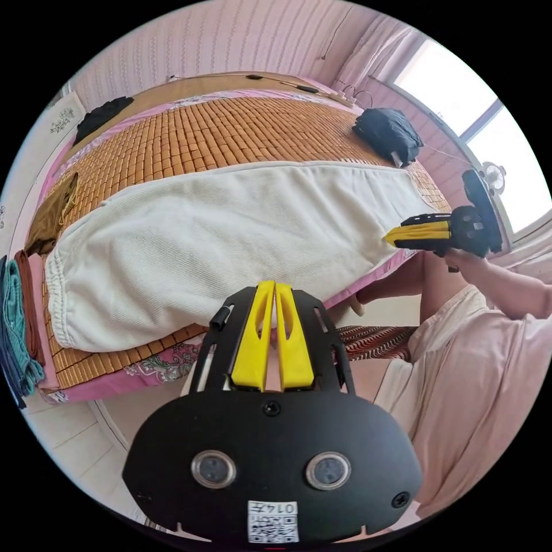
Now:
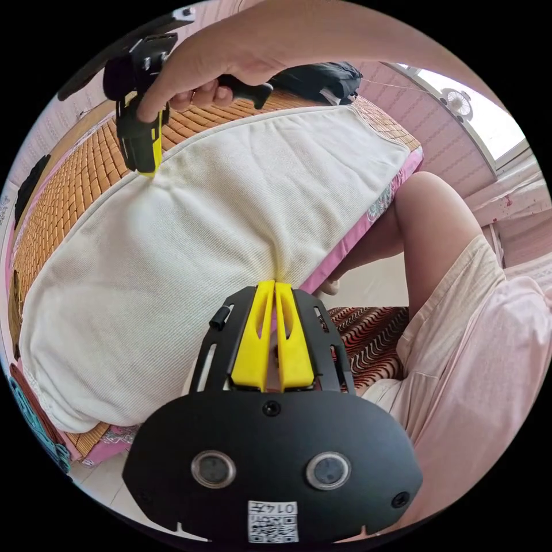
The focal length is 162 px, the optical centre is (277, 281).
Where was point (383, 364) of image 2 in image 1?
[398, 353]
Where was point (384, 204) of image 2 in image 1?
[413, 250]
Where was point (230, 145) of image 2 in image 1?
[342, 182]
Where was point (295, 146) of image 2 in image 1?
[373, 196]
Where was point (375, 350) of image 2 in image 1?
[391, 346]
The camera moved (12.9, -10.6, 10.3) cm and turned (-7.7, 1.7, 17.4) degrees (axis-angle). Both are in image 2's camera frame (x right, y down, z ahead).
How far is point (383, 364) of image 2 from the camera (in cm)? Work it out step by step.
In image 1: (398, 353)
Lens distortion: too large to triangulate
Estimated depth ≈ 22.2 cm
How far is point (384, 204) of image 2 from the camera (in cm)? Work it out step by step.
In image 1: (413, 250)
Lens distortion: too large to triangulate
Estimated depth ≈ 28.3 cm
